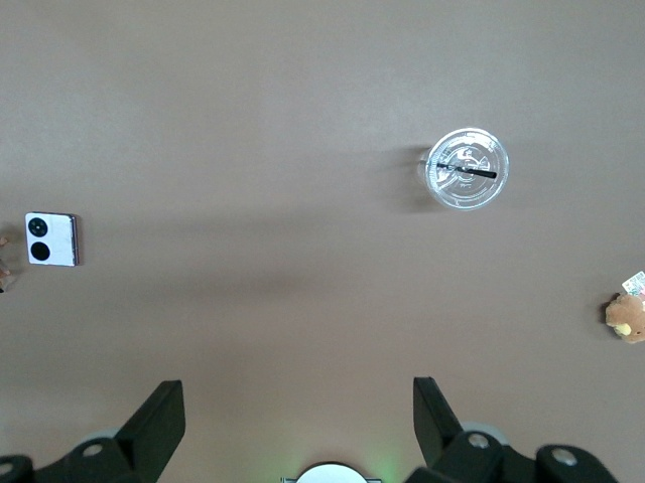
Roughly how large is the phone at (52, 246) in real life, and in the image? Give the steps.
Actual span ≈ 8.5 cm
Edge pixels: (52, 213), (52, 265)
Span in pixels = 265 - 213 = 52 px
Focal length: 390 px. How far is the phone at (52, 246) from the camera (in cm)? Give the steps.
Depth = focal length × actual span / span in pixels = 390 × 8.5 / 52 = 63.8 cm
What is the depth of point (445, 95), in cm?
57.6
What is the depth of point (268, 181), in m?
0.61
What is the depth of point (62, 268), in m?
0.65
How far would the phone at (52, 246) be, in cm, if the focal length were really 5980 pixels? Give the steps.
Depth = focal length × actual span / span in pixels = 5980 × 8.5 / 52 = 977.5 cm
